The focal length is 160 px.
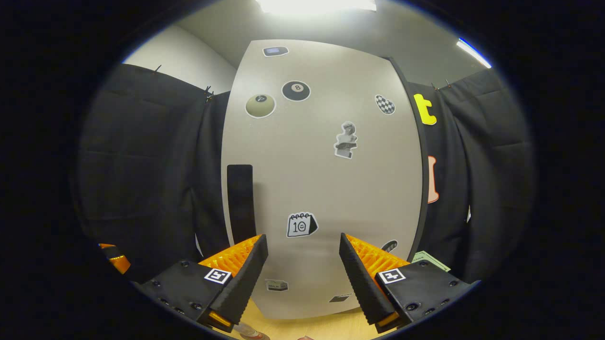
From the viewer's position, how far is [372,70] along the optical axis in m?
0.24

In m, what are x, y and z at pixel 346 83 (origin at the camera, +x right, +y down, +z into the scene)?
(0.082, -0.186, 0.235)

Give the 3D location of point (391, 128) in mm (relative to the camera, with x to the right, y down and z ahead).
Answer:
(158, -85, 231)

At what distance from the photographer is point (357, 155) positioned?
226 millimetres

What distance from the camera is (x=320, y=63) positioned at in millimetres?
239

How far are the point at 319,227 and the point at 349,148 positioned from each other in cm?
14.6

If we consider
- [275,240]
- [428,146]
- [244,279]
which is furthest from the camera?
[428,146]

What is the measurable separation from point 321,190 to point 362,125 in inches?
5.44

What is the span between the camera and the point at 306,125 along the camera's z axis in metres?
0.23

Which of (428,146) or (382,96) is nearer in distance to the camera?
(382,96)

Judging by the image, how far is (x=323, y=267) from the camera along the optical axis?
0.692 feet

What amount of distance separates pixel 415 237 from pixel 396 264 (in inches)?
9.49

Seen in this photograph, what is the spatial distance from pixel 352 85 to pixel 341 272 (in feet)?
1.29

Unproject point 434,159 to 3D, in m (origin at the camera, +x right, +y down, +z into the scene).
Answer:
(0.741, -0.071, 0.615)

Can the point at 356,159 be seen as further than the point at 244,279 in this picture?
Yes

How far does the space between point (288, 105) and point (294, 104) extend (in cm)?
1.0

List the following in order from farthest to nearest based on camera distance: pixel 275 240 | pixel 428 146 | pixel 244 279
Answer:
1. pixel 428 146
2. pixel 275 240
3. pixel 244 279

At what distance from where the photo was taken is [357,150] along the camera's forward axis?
0.23 metres

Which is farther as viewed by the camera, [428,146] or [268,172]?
[428,146]

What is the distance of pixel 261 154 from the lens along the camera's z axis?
220 millimetres

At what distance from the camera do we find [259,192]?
0.22 m

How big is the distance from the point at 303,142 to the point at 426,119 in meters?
0.91

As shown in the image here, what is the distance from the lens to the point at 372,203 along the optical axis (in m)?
0.22
